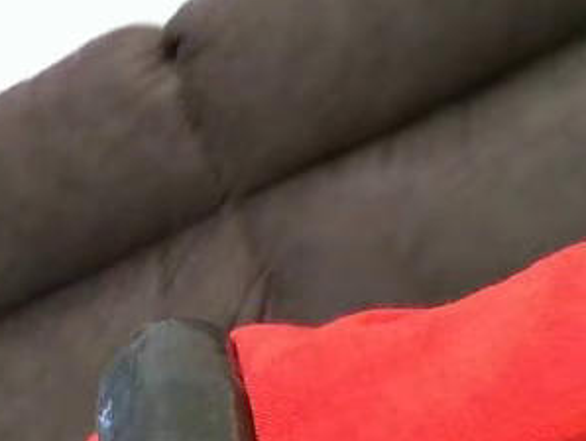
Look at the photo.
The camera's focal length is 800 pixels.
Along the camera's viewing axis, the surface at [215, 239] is 32.4 in out.
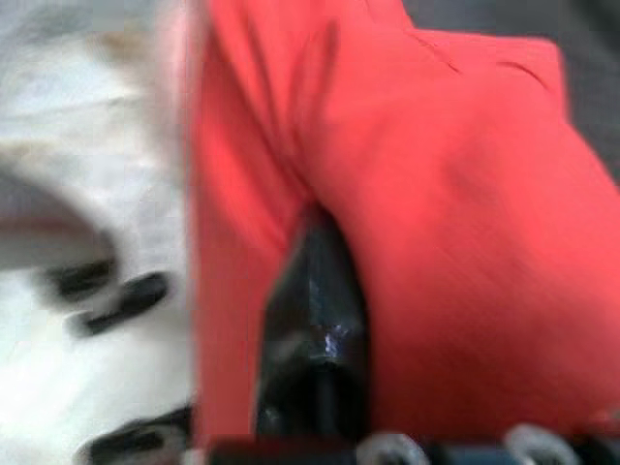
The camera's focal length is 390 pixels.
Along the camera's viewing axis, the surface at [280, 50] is 4.1 in out.
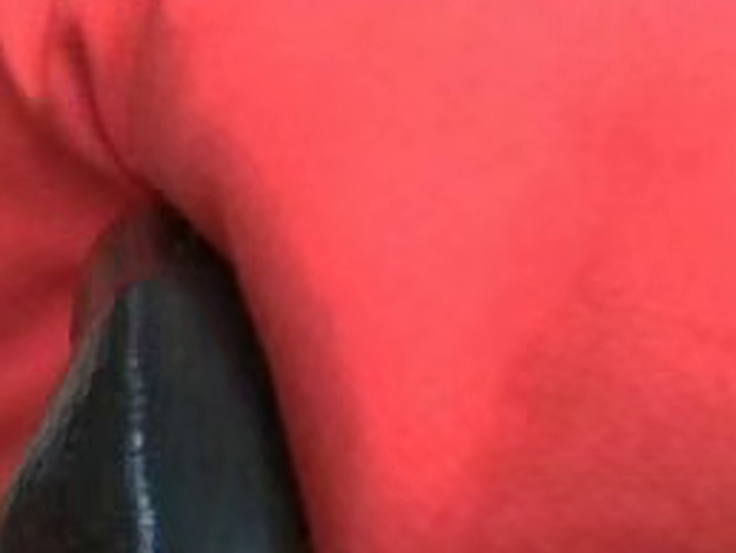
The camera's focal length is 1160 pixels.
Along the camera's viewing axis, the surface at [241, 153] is 2.7 in out.
